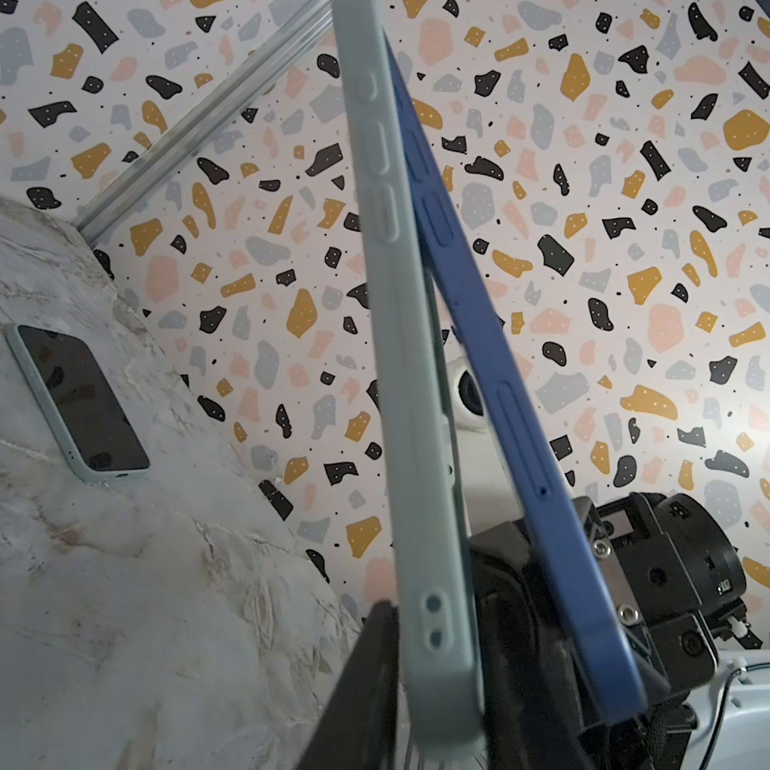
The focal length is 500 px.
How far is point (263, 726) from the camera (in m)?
0.380
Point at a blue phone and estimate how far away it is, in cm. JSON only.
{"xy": [555, 530], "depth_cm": 7.8}
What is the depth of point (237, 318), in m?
0.704
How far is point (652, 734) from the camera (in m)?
0.263
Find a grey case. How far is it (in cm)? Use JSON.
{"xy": [436, 626], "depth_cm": 7.1}
